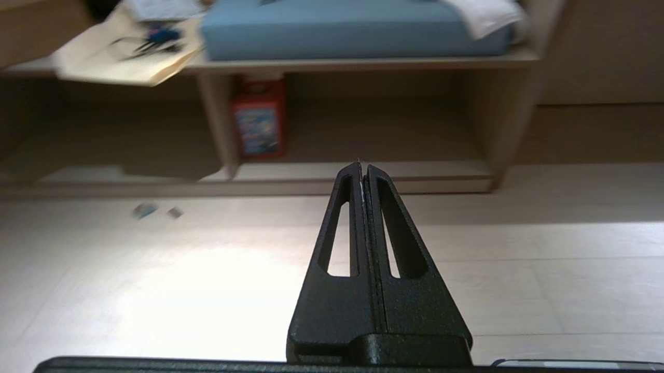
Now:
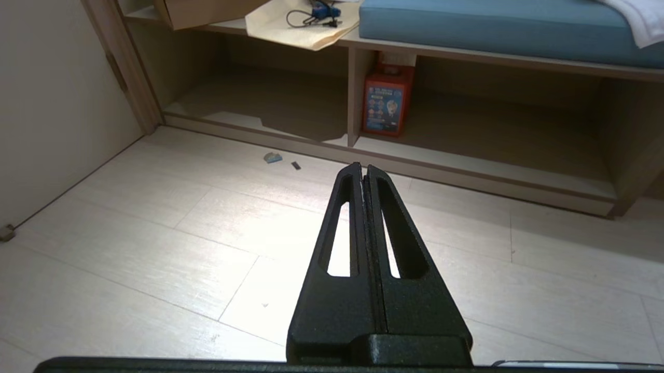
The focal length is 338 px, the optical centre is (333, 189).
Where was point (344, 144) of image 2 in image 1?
[225, 176]
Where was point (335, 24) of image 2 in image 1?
[177, 48]
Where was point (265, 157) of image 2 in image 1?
[135, 212]
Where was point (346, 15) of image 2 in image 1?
[190, 35]
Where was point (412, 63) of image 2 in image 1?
[278, 76]
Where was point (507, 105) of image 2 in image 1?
[381, 102]
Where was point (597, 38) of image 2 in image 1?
[441, 33]
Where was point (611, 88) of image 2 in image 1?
[463, 72]
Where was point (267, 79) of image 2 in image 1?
[120, 116]
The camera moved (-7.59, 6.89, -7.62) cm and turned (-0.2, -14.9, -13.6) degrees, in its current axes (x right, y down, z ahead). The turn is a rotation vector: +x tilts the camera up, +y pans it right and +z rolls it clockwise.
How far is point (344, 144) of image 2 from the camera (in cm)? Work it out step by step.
Same point in image 1: (225, 176)
Lens distortion: small
Corrected for the turn = (225, 176) rotated by (0.2, 14.9, 13.6) degrees = (321, 162)
Shift in x = 321 - 344 = -23 px
Pixels from centre = 321 - 333 = -12 px
Depth = (focal length * move right - pixels from centre * move ahead) / shift = (338 * (-7.59) - (-12) * (-7.62)) / (-23) = (-2565.42 - 91.44) / (-23) = -2656.86 / (-23) = 115.5 cm
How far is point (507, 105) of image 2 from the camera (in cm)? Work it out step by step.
Same point in image 1: (381, 102)
Lens distortion: small
Corrected for the turn = (381, 102) rotated by (0.2, 14.9, 13.6) degrees = (497, 119)
Shift in y = 119 - 105 = 14 px
Pixels from centre = 119 - 189 = -70 px
Depth = (focal length * move down - pixels from centre * move ahead) / shift = (338 * 6.89 - (-70) * (-7.62)) / 14 = (2328.82 - 533.4) / 14 = 1795.42 / 14 = 128.2 cm
